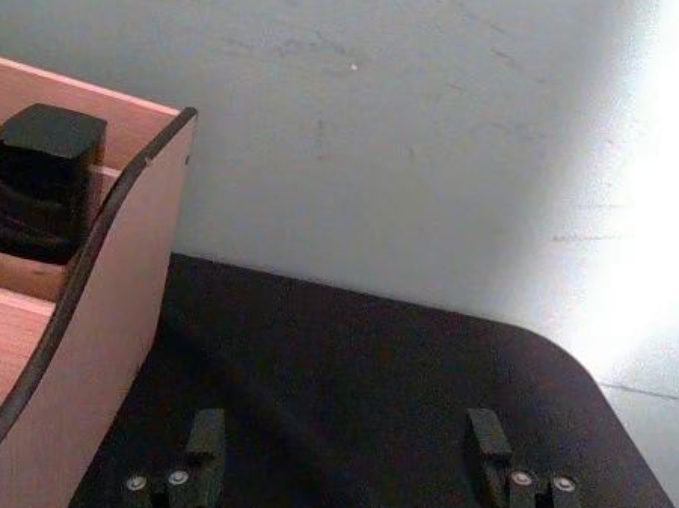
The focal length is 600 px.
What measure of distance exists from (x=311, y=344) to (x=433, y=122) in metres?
0.161

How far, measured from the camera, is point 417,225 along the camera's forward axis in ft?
1.380

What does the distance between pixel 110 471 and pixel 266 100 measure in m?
0.227

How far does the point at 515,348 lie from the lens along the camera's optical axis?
0.435 metres

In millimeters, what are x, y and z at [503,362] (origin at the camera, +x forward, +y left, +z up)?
(416, -113, -75)

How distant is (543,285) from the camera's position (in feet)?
1.496

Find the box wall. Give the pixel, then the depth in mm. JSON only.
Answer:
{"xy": [50, 436], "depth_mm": 185}

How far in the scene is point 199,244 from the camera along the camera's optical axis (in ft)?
1.375

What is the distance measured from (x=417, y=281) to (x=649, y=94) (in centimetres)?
19.7

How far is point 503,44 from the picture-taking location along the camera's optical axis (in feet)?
1.178

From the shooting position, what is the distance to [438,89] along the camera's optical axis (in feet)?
1.216

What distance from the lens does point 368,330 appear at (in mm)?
400

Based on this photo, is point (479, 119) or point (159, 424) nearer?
point (159, 424)

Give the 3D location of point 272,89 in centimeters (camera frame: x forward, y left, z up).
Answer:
(36.3, 4.2, 10.2)

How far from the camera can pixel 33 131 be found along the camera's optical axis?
18.2cm

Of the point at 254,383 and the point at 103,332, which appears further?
the point at 254,383

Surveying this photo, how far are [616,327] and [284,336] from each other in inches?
11.07

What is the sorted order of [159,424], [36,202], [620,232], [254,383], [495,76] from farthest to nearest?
[620,232], [495,76], [254,383], [159,424], [36,202]
